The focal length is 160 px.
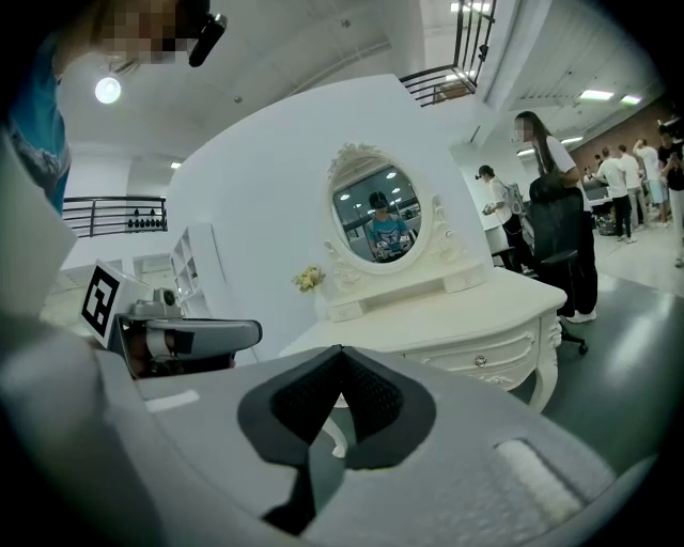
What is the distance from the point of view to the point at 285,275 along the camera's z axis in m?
1.042

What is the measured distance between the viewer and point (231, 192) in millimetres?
1184

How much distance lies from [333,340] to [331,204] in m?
0.684

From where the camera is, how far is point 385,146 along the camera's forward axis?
0.674m

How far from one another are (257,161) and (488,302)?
156.3 cm

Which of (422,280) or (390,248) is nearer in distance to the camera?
(422,280)

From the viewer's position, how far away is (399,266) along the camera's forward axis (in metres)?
0.744

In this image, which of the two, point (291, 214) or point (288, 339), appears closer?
point (291, 214)

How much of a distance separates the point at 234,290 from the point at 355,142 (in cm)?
149.1

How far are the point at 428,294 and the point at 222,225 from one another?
169.7 centimetres

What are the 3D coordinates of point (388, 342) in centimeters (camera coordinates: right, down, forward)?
(13.6, 21.1, 43.6)

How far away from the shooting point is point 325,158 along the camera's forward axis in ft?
2.643

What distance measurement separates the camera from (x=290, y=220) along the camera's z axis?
0.964 m

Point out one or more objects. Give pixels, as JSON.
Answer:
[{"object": "oval mirror", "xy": [377, 219]}]

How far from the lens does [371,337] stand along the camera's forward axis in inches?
19.92

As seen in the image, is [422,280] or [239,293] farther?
[239,293]

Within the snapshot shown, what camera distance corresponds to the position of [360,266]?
0.816 m

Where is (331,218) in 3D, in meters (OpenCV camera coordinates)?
(-0.053, -0.279, 0.852)
